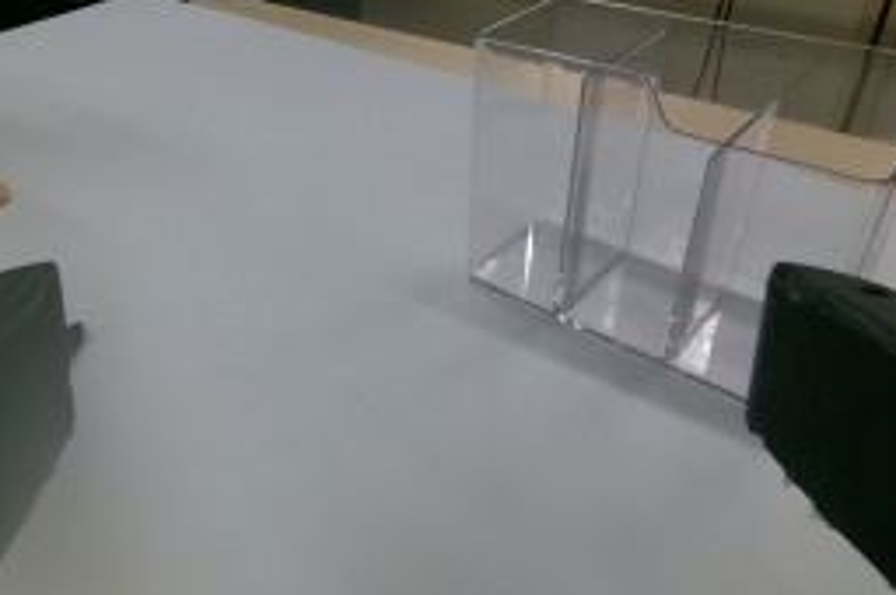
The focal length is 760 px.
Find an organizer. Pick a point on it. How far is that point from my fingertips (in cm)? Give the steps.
Where the fingertips would meet: at (401, 287), depth ≈ 11.2 cm
Organizer: at (694, 145), depth ≈ 21.5 cm
Forward = object depth - fingertip depth = 21.5 - 11.2 = 10.3 cm
Right of the fingertips ≈ 9.1 cm
Down from the fingertips ≈ -3.4 cm
Distance = √(forward² + right² + down²) = √(10.3² + 9.1² + (-3.4)²) = 14.2 cm
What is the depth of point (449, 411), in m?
0.246
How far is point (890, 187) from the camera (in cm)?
18.8
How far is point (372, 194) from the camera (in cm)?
36.9
